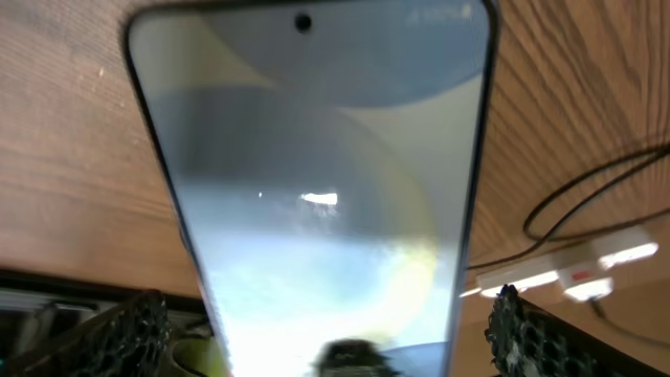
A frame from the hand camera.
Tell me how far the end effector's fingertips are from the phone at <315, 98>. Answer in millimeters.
Approx. 58 millimeters
